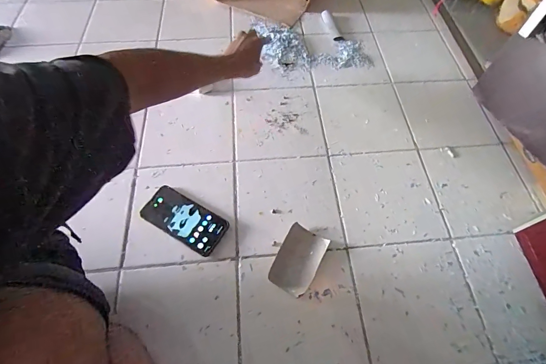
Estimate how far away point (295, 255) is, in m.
0.54
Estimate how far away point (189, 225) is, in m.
0.57
